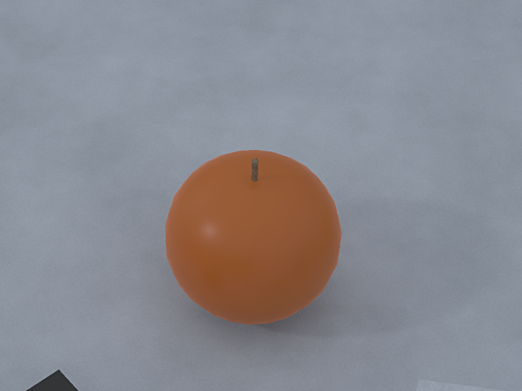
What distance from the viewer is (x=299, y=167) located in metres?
0.451

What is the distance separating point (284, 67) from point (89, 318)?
18.4 cm

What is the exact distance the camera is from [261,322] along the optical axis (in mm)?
451

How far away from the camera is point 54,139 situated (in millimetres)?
545

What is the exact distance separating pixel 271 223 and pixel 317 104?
5.96 inches

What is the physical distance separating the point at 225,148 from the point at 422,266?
11.3cm

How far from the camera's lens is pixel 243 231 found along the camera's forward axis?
0.427m

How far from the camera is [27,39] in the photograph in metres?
0.597

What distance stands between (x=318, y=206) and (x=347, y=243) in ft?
0.219

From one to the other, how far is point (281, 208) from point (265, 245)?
0.051ft

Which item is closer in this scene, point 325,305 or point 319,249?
point 319,249

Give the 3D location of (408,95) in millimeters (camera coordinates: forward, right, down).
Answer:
(573, 74, -50)

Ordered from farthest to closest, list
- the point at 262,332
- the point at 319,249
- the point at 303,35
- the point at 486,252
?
the point at 303,35 → the point at 486,252 → the point at 262,332 → the point at 319,249

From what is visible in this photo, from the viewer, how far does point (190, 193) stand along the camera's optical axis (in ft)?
1.452

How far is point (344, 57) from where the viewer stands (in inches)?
23.32

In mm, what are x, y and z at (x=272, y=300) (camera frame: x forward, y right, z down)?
(436, 5, 40)

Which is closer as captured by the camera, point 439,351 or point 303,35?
point 439,351

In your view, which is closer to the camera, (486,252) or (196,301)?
(196,301)

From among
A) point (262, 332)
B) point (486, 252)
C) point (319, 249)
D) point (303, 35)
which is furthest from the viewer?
point (303, 35)

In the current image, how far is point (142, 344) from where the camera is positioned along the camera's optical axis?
46.3cm

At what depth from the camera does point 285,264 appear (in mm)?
430

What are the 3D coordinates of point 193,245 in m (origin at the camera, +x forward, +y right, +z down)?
(0.434, -0.026, 0.019)

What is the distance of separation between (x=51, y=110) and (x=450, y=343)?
227 millimetres
